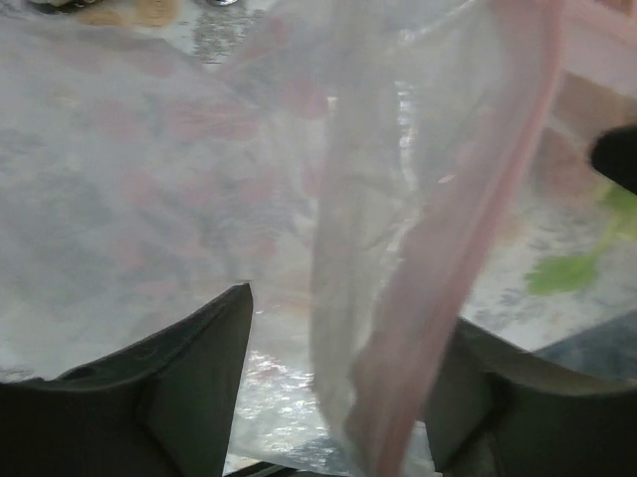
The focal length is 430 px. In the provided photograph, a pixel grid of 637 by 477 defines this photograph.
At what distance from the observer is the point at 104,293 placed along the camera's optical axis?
0.30 meters

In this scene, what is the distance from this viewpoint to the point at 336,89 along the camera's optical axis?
0.34 m

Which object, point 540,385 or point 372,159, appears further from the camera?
point 372,159

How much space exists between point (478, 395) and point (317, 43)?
0.32m

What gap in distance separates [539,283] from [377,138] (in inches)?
7.84

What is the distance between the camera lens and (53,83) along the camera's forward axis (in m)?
0.30

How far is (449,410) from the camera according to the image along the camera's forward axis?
92 millimetres

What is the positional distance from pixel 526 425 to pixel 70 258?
0.32m

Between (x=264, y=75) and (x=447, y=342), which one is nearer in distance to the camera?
(x=447, y=342)

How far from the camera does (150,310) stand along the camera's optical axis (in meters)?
0.31

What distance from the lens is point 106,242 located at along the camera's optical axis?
30.5 cm

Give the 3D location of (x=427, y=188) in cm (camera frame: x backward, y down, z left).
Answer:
(-35.4, -4.2, -9.1)

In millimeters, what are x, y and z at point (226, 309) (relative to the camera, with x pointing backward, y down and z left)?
(-119, 20, 25)

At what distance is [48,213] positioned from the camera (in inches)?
11.70

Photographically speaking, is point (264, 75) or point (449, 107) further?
point (449, 107)

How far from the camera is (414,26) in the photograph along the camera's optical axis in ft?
1.16

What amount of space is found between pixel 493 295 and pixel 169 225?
0.27 meters

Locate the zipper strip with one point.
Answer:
(467,229)
